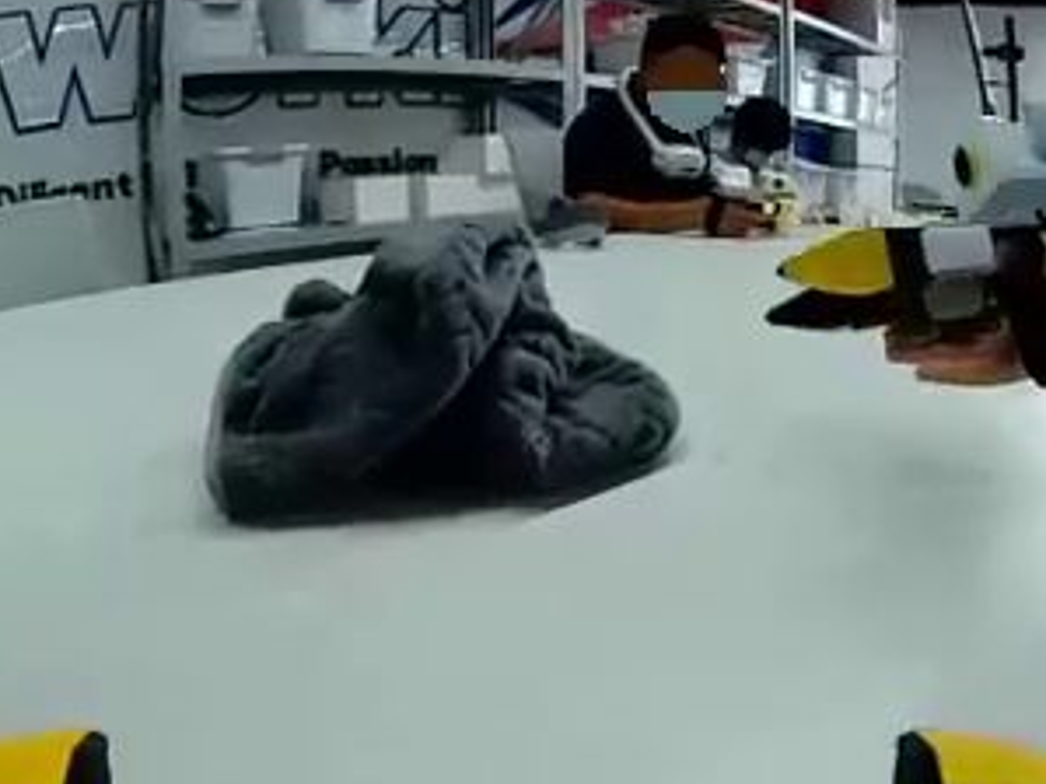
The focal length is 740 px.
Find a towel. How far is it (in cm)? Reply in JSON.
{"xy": [442, 386], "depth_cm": 30.5}
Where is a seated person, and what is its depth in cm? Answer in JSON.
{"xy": [655, 134], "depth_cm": 166.6}
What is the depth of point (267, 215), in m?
2.229
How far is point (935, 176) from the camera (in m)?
5.397
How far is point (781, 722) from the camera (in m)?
0.193
